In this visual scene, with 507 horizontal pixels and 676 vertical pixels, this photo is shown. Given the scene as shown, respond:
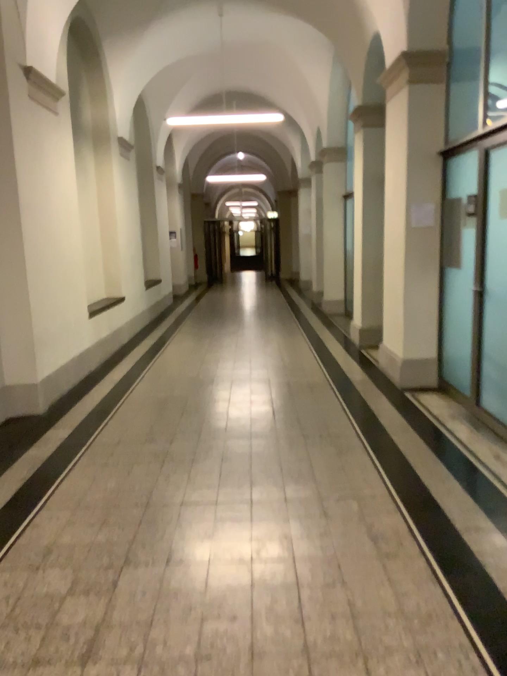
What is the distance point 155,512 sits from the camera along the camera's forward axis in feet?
10.0

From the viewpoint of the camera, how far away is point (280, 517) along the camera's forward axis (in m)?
2.96

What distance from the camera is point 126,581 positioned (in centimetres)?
247

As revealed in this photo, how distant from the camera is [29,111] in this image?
4.85 metres

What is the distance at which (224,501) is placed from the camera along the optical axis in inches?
124

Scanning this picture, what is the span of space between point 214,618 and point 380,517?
1106mm

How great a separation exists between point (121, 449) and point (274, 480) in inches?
47.5

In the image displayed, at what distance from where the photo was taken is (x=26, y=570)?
256cm

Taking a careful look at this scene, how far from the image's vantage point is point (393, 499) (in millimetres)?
3125

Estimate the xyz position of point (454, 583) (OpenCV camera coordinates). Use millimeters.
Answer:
(858, 1075, 2375)

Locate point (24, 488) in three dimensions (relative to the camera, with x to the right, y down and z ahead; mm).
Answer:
(-1404, 970, 3432)

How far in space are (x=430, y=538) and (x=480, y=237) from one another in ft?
8.22

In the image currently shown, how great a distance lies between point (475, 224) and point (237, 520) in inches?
115

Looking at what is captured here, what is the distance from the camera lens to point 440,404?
4816 mm

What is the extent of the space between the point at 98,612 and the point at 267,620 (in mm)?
689

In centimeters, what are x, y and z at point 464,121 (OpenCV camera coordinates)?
(168, -165, 441)

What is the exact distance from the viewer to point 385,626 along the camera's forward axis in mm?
2131
